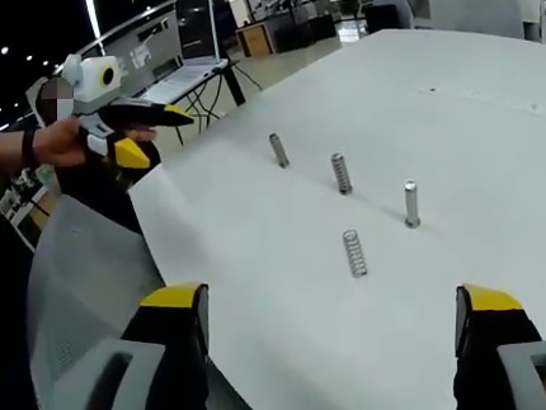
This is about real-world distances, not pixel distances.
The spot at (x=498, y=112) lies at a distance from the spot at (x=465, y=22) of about 85.6 cm.
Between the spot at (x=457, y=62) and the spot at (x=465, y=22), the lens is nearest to the spot at (x=457, y=62).
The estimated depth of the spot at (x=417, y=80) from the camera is 49.4 cm.
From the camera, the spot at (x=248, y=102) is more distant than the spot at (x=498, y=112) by 42.5 cm.
